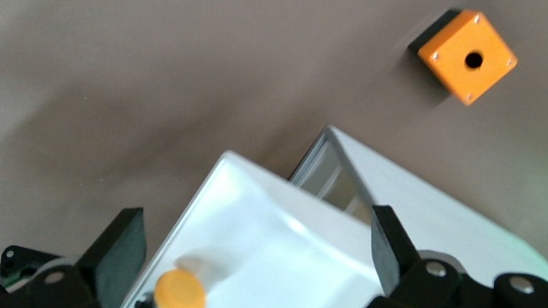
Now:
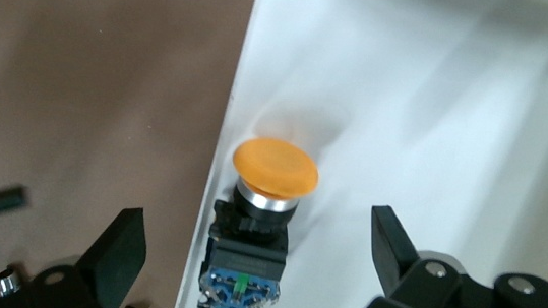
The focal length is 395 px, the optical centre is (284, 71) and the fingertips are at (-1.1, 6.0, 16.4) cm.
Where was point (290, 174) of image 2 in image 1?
[186, 306]
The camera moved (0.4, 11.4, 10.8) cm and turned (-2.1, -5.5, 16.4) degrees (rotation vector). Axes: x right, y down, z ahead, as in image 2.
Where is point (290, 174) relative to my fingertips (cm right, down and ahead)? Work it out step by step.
Match in image 1: (186, 306)
Lens distortion: small
With the camera's turn undone = (186, 306) rotated by (2.1, 5.5, -16.4) degrees = (292, 297)
Parallax in y = 297 - 174 = 123 px
Pixels from centre = 297 - 71 = 226 px
Depth = (focal length * move down - pixels from centre * move ahead) / parallax = (395 * 11.4 - 226 * 10.8) / 123 = (4503 - 2440.8) / 123 = 2062.2 / 123 = 16.8 cm
Right of the camera = (x - centre x) * depth / focal length = (290 - 284) * 16.8 / 395 = 0.3 cm
Down from the camera = (y - centre y) * depth / focal length = (174 - 71) * 16.8 / 395 = 4.4 cm
From the fingertips = (right, down, depth) - fingertips = (0.3, 4.4, 16.8) - (-1.1, 6.0, 16.4) = (1.4, -1.6, 0.4) cm
Would the fingertips close on that exact spot? maybe
